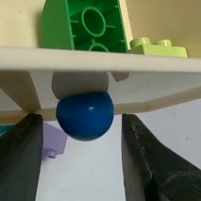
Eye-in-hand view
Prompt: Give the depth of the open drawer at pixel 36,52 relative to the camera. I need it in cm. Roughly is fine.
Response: Approx. 8 centimetres.

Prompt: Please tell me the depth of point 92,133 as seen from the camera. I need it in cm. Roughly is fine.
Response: Approx. 13 centimetres.

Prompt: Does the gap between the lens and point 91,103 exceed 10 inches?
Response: Nope.

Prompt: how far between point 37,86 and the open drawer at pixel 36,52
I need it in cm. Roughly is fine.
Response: Approx. 2 centimetres.

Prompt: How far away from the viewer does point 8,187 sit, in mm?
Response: Approx. 93 millimetres.

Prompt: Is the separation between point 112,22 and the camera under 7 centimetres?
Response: Nope.

